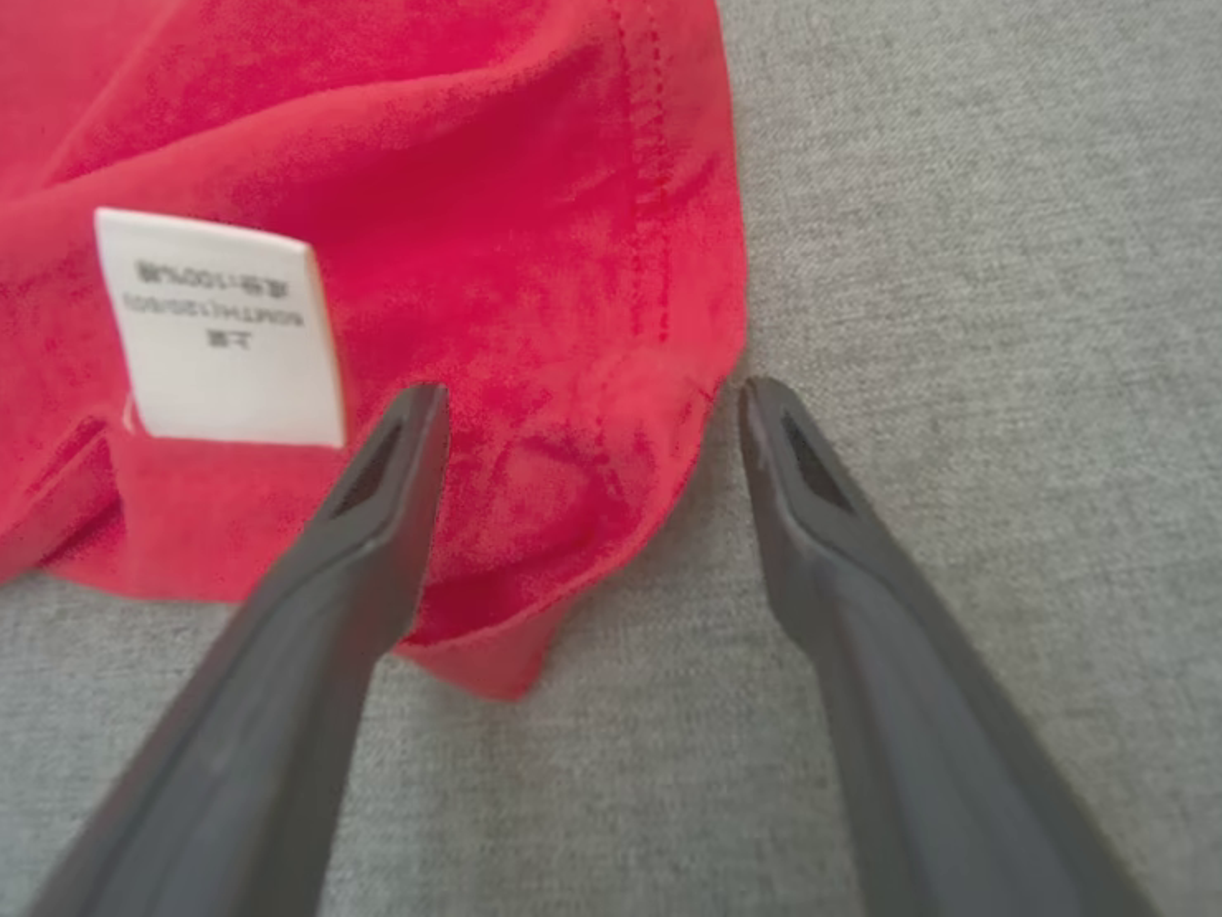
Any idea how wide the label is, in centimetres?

about 2.7 cm

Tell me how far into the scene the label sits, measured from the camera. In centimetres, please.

about 10.1 cm

